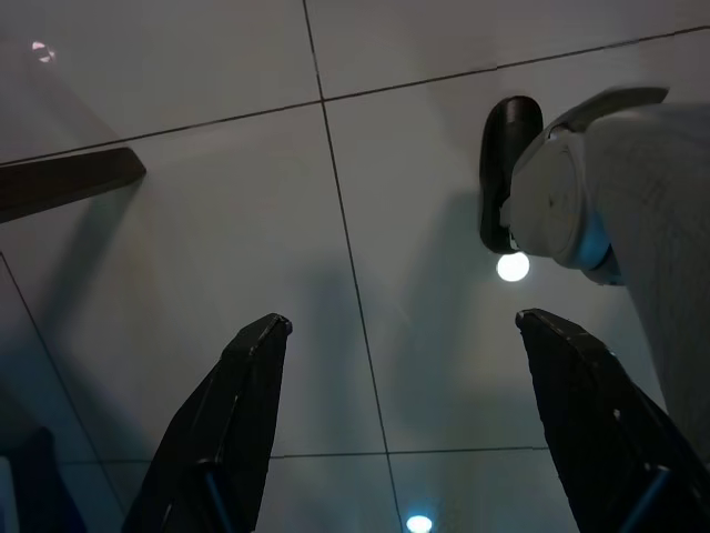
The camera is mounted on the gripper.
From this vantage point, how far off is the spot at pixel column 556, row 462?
It's 91 millimeters away.

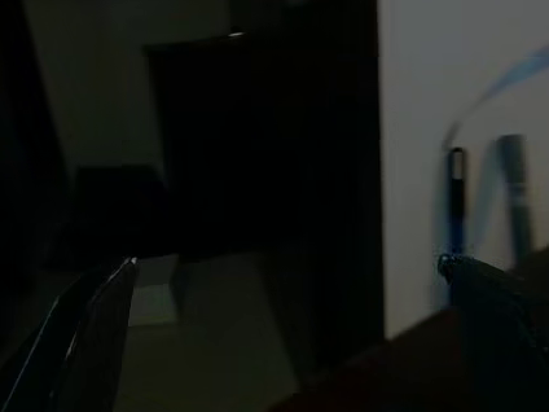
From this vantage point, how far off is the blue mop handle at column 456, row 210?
It's 842 millimeters away.

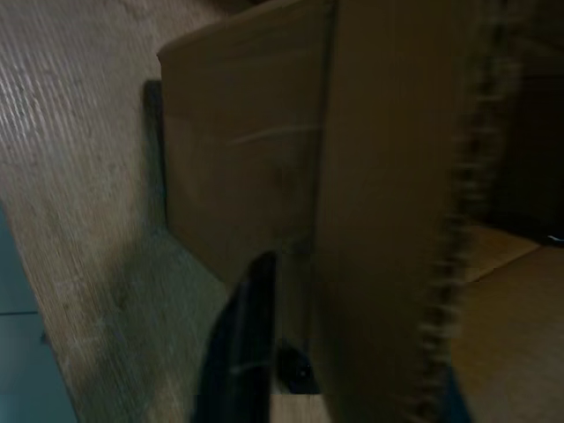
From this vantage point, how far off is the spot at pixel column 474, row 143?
It's 67 millimeters away.

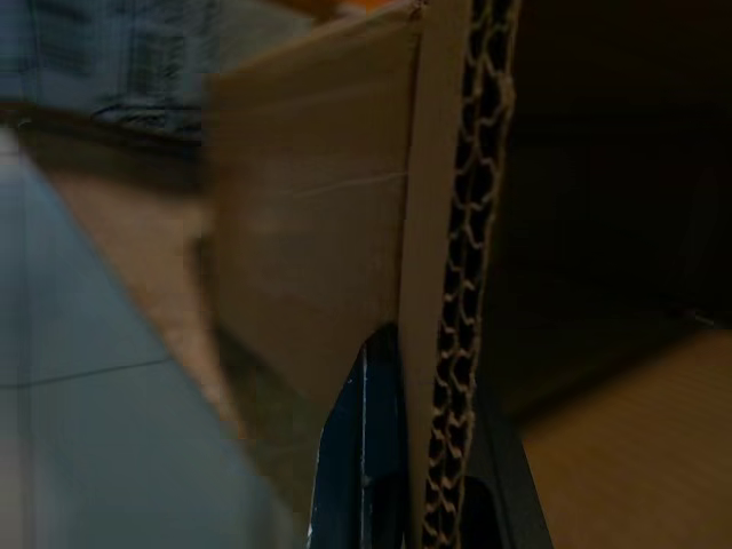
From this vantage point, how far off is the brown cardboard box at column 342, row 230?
It's 111 millimeters away.

